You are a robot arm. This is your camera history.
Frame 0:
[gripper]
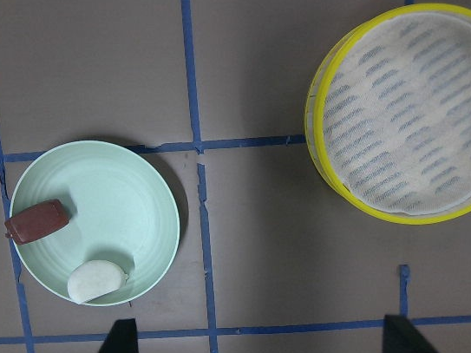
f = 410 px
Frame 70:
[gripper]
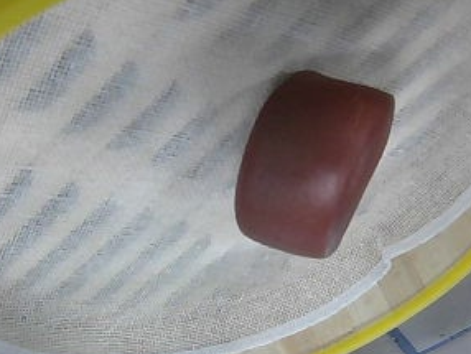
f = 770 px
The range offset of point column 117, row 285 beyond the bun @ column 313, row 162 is 4.6 centimeters.
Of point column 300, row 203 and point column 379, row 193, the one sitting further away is point column 379, row 193.
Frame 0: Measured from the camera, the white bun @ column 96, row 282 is 48.6 centimeters away.
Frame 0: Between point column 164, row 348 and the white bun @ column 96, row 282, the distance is 14.0 centimeters.
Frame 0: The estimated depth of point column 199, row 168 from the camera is 48.8 centimeters.
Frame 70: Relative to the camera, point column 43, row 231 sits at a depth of 25.4 centimeters.
